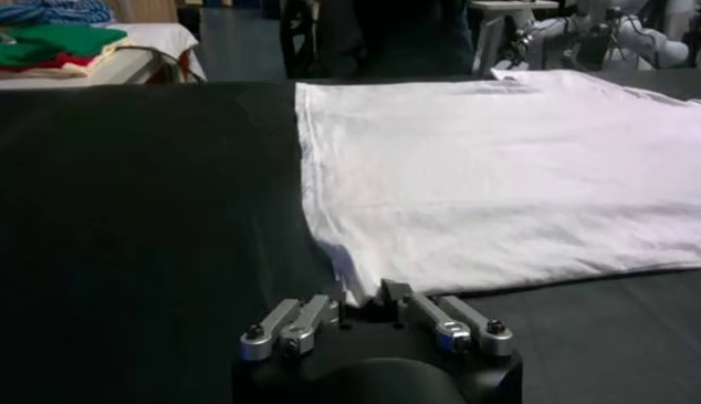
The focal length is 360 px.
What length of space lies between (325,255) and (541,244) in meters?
0.17

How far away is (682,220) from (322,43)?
156.2cm

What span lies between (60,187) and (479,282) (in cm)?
38.1

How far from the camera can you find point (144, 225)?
29.8 cm

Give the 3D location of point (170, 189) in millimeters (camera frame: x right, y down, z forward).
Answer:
(-168, -11, 338)

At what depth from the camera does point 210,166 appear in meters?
0.37

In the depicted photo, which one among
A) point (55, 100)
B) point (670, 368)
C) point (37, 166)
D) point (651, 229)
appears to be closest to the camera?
point (670, 368)

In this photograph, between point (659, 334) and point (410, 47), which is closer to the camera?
point (659, 334)

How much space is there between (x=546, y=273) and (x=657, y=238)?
0.11m

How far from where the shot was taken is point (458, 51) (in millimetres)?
1047

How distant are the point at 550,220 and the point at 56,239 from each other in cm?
40.0

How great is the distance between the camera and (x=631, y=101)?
1.741ft

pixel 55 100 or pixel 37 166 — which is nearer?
pixel 37 166

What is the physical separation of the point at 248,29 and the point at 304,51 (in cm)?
372.3

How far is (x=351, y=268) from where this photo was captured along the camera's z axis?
0.870 feet

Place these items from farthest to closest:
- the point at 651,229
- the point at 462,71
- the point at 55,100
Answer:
1. the point at 462,71
2. the point at 55,100
3. the point at 651,229

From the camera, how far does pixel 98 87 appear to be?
560mm

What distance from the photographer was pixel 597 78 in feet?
2.10

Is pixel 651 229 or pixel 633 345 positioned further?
pixel 651 229

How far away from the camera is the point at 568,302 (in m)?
0.24

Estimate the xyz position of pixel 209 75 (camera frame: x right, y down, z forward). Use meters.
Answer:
(-1.271, -1.133, 3.256)

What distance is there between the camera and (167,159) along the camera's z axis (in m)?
0.38

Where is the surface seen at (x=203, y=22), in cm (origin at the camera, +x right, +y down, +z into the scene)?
(-211.8, -258.4, 521.2)
